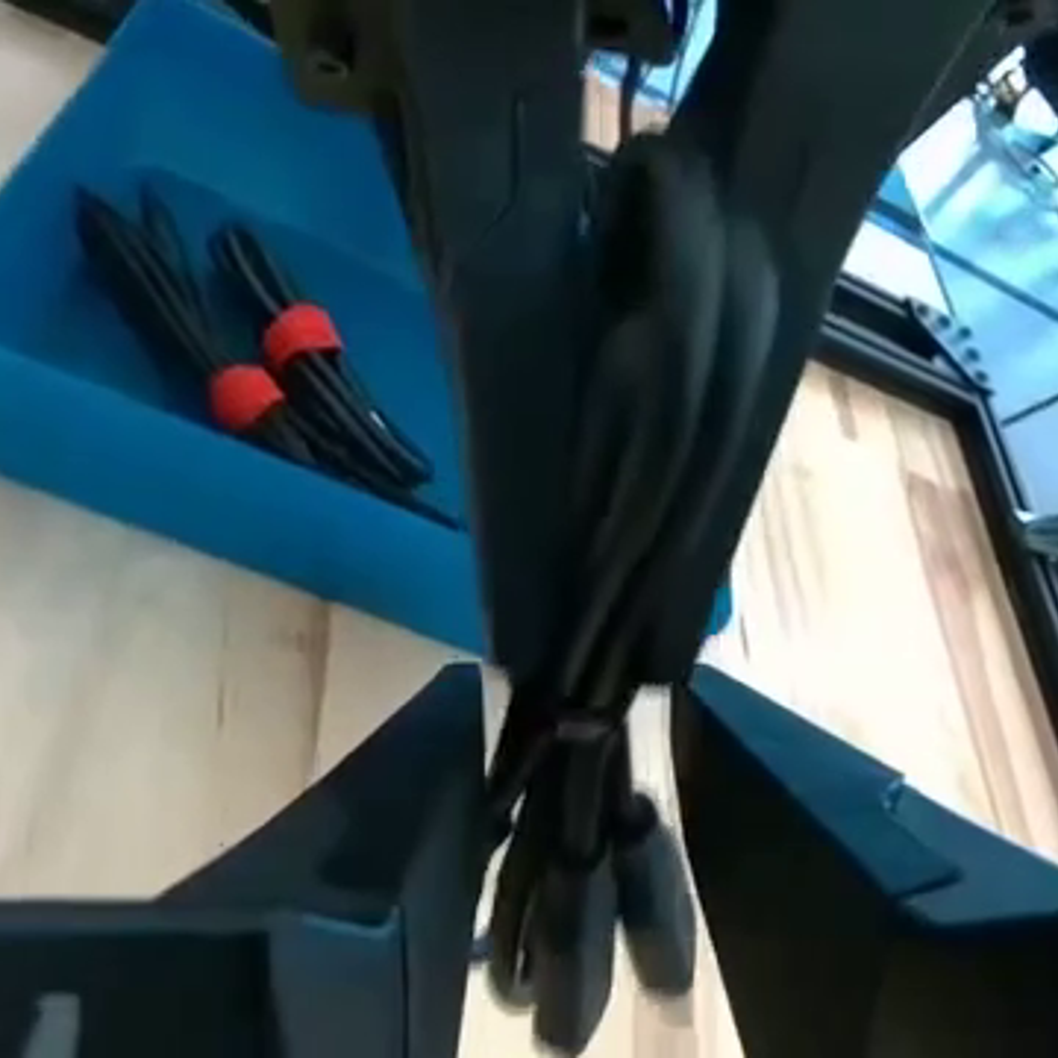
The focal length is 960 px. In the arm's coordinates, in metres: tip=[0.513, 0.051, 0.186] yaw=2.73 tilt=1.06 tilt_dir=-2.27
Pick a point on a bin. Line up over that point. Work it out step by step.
Bin: pixel (36, 412)
Going straight down, the gripper lands at: (207, 999)
Gap right in the picture ≈ -0.082 m
Gap up in the picture ≈ 0.130 m
Picture right, in the arm's axes = (cos(yaw), sin(yaw)) = (cos(2.73), sin(2.73)) = (-0.916, 0.400)
Picture up, in the arm's axes = (-sin(yaw), cos(yaw)) = (-0.400, -0.916)
Move = gap right × picture right + gap up × picture up = -0.082 × (-0.916, 0.400) + 0.130 × (-0.400, -0.916) = (0.023, -0.152) m
Target = tip + move = (0.513, 0.051) + (0.023, -0.152) = (0.536, -0.101) m
Distance to move = √(0.023² + (-0.152)²) = 0.154 m
Lined up to begin with (within 0.02 m)? 0.154 ≥ 0.02, so no
